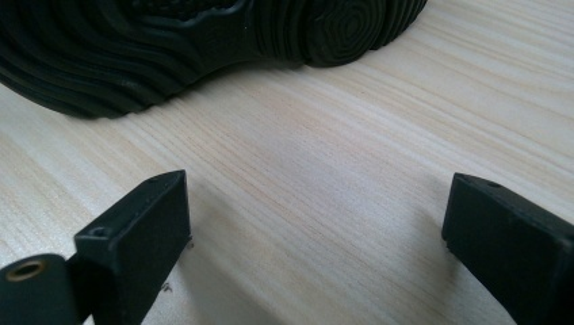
<question>At which pixel can you see the ribbed sole, and how far away, in mm? (Use 'unknown' if it's out of view.)</question>
<answer>column 203, row 41, 104 mm</answer>
<question>Estimate, in the real 3D scene, the distance from the surface at column 150, row 241 to the surface at column 252, row 169. A rough figure will do. Reply in plain English.</question>
<answer>roughly 53 mm</answer>
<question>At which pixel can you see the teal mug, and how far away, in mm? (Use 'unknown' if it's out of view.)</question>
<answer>unknown</answer>
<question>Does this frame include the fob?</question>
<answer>No</answer>
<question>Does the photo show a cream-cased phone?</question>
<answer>No</answer>
